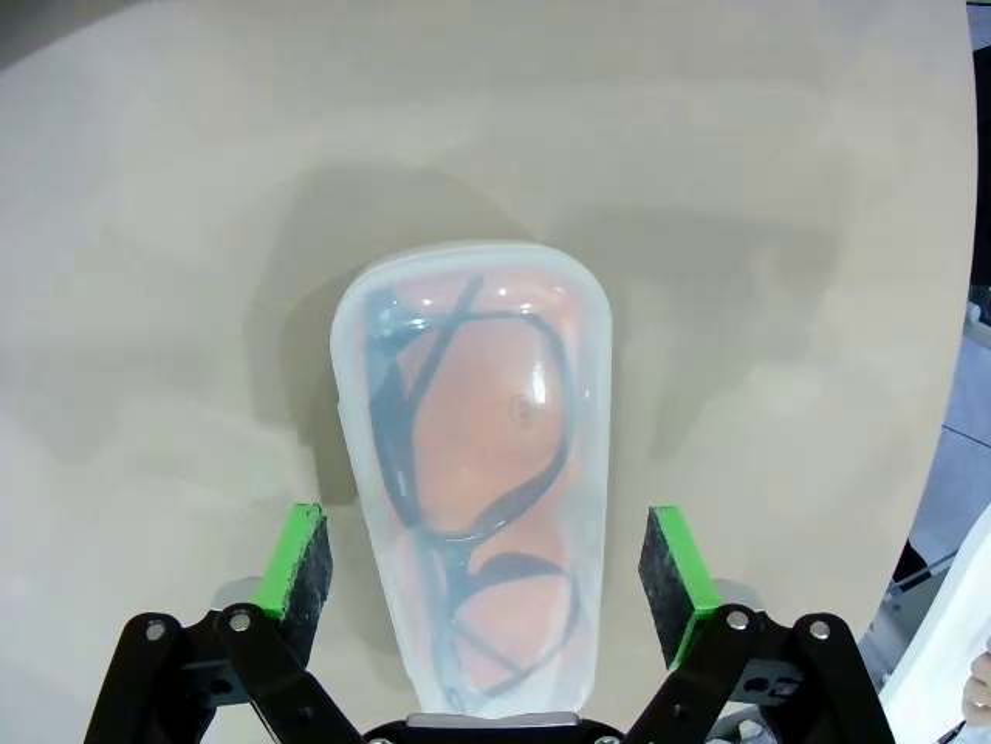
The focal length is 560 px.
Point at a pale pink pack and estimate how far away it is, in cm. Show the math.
Pixel: (473, 467)
Edges: (355, 480), (607, 480)
Apparent size = 607 - 355 = 252 px
True size ≈ 7.3 cm
Depth = focal length × true size / apparent size = 560 × 7.3 / 252 = 16.2 cm
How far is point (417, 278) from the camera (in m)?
0.129
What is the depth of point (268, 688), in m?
0.074
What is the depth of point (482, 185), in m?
0.129
